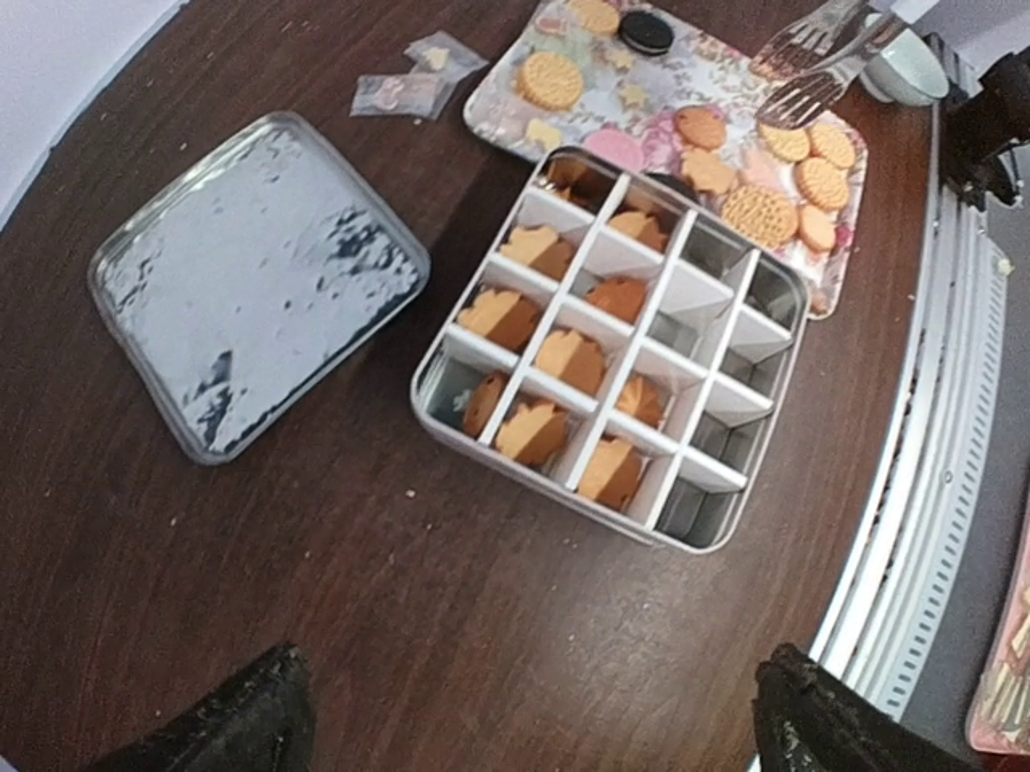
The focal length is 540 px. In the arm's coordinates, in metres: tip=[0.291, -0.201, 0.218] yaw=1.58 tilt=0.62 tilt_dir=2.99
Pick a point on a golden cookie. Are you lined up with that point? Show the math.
Golden cookie: pixel (821, 180)
Going straight down, the gripper lands at: (492, 563)
Offset right in the picture ≈ 0.253 m
Offset up in the picture ≈ 0.277 m
Picture right, in the arm's axes = (cos(yaw), sin(yaw)) = (cos(1.58), sin(1.58)) = (-0.009, 1.000)
Picture up, in the arm's axes = (-sin(yaw), cos(yaw)) = (-1.000, -0.009)
Move = offset right · picture right + offset up · picture up = 0.253 · (-0.009, 1.000) + 0.277 · (-1.000, -0.009) = (-0.279, 0.251) m
Goal = tip + move = (0.291, -0.201) + (-0.279, 0.251) = (0.012, 0.050) m
Distance to move = √((-0.279)² + 0.251²) = 0.375 m
Lined up (within 0.02 m)? 0.375 ≥ 0.02, so no
